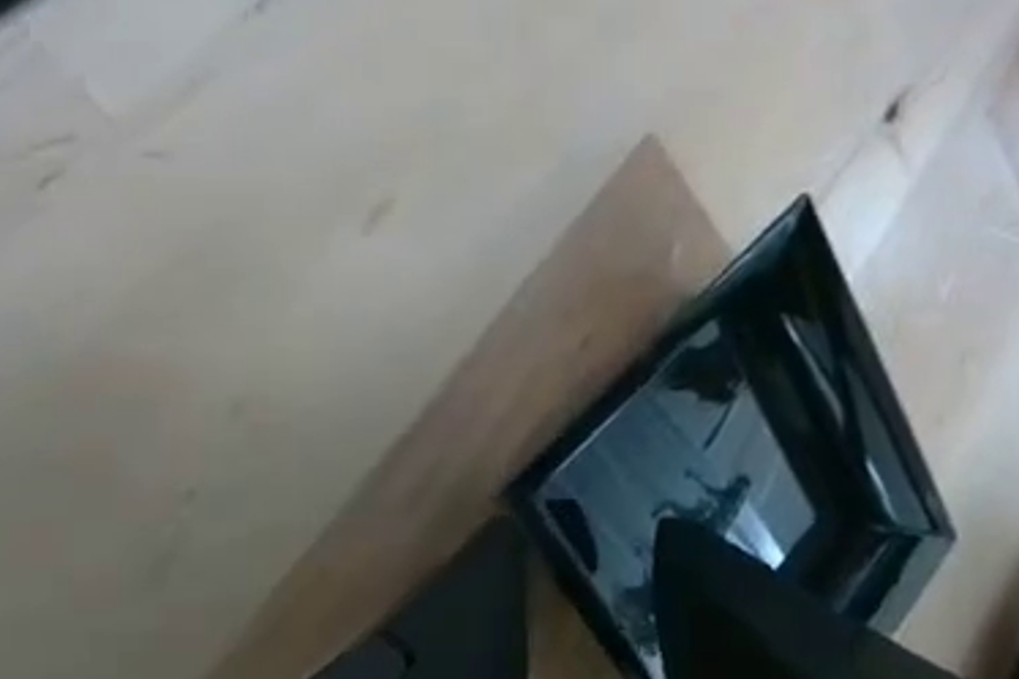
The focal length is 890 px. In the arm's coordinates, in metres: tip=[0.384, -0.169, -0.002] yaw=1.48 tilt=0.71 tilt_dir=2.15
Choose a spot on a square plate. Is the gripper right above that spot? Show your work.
Square plate: pixel (742, 470)
Where the gripper would land: (596, 564)
Error right in the image ≈ 0.026 m
Error up in the image ≈ 0.011 m
Image right, in the arm's axes = (cos(yaw), sin(yaw)) = (cos(1.48), sin(1.48)) = (0.091, 0.996)
Image up, in the arm's axes = (-sin(yaw), cos(yaw)) = (-0.996, 0.091)
Move = error right * image right + error up * image up = 0.026 * (0.091, 0.996) + 0.011 * (-0.996, 0.091) = (-0.009, 0.027) m
Goal = tip + move = (0.384, -0.169) + (-0.009, 0.027) = (0.375, -0.142) m
Distance to move = sqrt((-0.009)^2 + 0.027^2) = 0.028 m
Lined up (within 0.02 m)? 0.028 >= 0.02, so no
